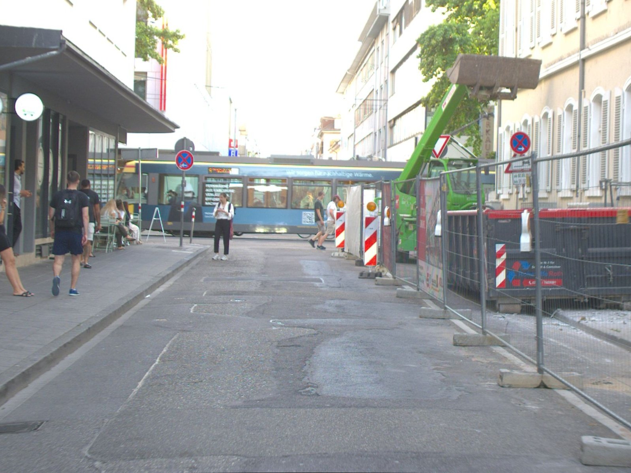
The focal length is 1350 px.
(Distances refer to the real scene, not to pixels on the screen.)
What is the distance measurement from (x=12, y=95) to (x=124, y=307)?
6.45 metres

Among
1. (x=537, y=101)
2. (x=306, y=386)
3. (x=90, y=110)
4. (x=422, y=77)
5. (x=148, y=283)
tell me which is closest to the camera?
(x=306, y=386)

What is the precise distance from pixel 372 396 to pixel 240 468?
305 cm

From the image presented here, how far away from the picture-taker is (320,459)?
812 centimetres

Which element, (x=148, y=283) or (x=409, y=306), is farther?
(x=148, y=283)

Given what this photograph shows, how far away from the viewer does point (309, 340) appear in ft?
48.9

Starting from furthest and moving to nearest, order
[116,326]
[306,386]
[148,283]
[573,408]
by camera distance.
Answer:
[148,283] → [116,326] → [306,386] → [573,408]

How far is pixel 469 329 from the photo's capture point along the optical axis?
17.1 meters

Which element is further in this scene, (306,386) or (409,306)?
(409,306)

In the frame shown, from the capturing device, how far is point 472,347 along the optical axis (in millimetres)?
14971

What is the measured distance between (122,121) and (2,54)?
1865 cm

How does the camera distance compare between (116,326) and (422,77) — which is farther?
(422,77)

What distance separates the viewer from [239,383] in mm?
11576

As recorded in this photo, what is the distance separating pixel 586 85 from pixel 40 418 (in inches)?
928

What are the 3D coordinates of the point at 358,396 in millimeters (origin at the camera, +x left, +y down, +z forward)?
(-353, 1293, 11018)

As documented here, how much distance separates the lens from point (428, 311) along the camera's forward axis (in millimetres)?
19483

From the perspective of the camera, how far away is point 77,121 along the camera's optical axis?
1195 inches

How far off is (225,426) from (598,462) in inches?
104

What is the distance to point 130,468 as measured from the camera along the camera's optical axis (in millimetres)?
8102

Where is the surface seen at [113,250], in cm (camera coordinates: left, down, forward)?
(498, 33, 3331)

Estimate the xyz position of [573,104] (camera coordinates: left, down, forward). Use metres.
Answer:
(-6.27, -3.20, 32.94)

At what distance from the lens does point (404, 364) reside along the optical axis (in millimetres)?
12997

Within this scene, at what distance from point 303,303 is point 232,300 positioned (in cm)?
108
